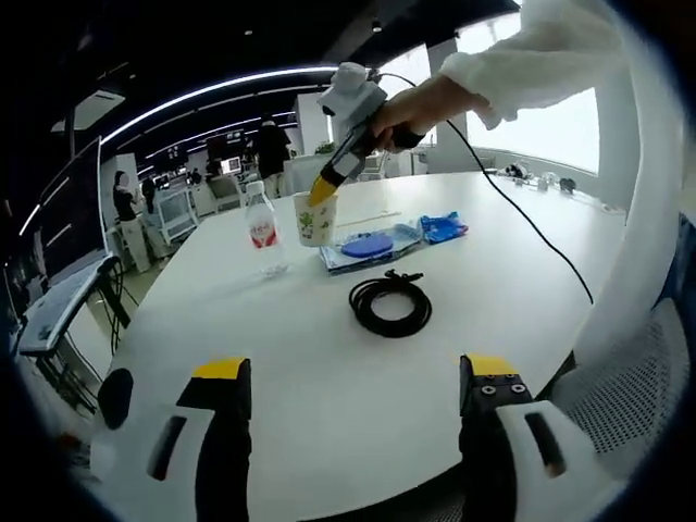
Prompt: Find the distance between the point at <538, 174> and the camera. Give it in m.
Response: Somewhere near 1.719 m.

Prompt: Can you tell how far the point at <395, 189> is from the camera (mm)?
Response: It's 968 mm away.

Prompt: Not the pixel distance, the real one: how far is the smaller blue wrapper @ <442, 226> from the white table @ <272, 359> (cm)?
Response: Roughly 45.4 cm.

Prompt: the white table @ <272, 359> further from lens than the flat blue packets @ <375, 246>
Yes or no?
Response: No

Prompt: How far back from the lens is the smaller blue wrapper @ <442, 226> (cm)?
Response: Approximately 51.5 cm.

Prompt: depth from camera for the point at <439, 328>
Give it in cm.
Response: 26.1 cm, roughly.

